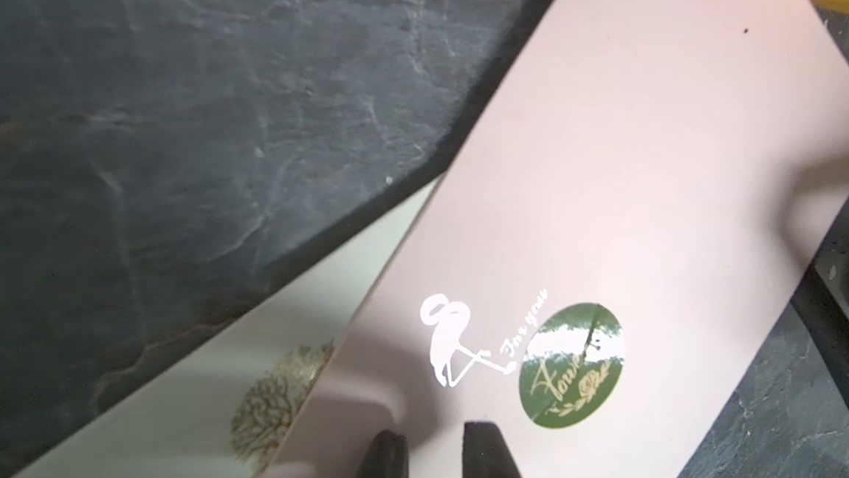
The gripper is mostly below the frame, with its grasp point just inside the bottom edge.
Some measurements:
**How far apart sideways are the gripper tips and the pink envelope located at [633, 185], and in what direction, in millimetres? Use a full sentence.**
Measured left/right from the fingertips, the pink envelope located at [633, 185] sits 46 mm right.

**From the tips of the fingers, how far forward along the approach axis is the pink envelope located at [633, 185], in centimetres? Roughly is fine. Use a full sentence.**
Looking down the gripper's axis, the fingertips are behind the pink envelope located at [633, 185] by 4 cm.

